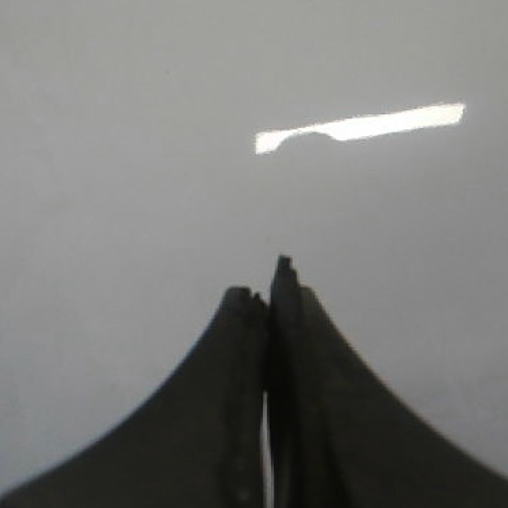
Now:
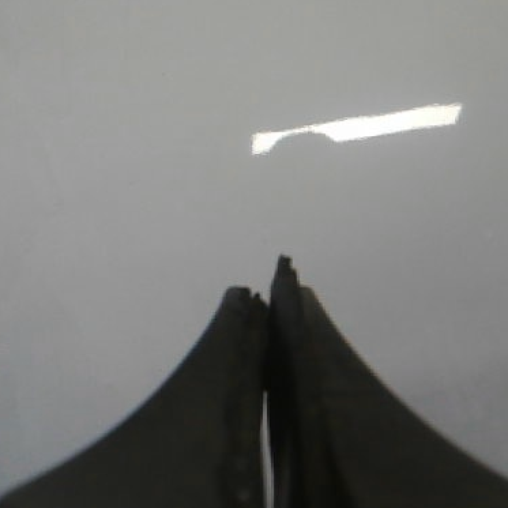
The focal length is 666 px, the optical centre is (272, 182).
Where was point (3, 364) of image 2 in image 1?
[3, 363]
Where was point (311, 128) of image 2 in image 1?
[315, 128]
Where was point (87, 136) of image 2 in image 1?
[89, 135]
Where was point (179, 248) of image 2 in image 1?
[180, 247]
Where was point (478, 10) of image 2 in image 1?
[482, 8]
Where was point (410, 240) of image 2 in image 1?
[413, 240]
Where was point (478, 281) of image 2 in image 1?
[481, 281]
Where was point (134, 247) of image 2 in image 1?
[135, 246]
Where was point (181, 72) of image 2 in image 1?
[183, 71]
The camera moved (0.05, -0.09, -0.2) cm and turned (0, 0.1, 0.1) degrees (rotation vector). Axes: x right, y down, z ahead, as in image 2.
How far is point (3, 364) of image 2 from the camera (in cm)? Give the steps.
Same point in image 1: (3, 363)
Lens distortion: small
Corrected for the turn = (3, 363) rotated by (0, -0.1, -0.1) degrees = (2, 364)
Parallax in x = 2 - 3 = -1 px, too small to triangulate
Depth by eye: about 41.5 cm
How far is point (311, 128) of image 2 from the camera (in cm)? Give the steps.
Same point in image 1: (315, 128)
Lens distortion: small
Corrected for the turn = (315, 128) rotated by (0, -0.1, -0.1) degrees = (314, 128)
Parallax in x = 314 - 311 = 3 px, too small to triangulate
Depth by eye: about 43.4 cm
